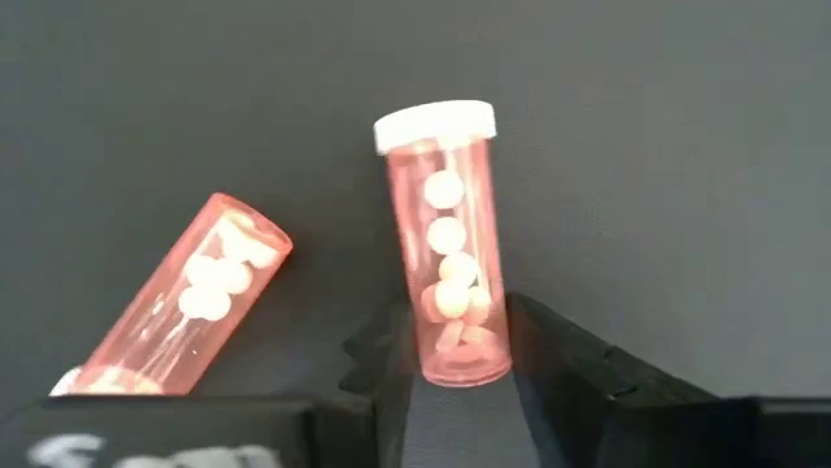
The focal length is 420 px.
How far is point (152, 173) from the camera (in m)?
0.118
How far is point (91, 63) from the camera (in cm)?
11.6
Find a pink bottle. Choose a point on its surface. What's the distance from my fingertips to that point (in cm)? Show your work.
Where the fingertips would meet: pixel (458, 308), depth ≈ 10.9 cm
Pink bottle: pixel (448, 248), depth ≈ 9.5 cm
Ahead = object depth - fingertip depth = 9.5 - 10.9 = -1.4 cm
Right of the fingertips ≈ -0.3 cm
Down from the fingertips ≈ -1.6 cm
Distance = sqrt(ahead^2 + right^2 + down^2) = sqrt((-1.4)^2 + (-0.3)^2 + (-1.6)^2) = 2.1 cm
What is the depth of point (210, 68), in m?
0.116
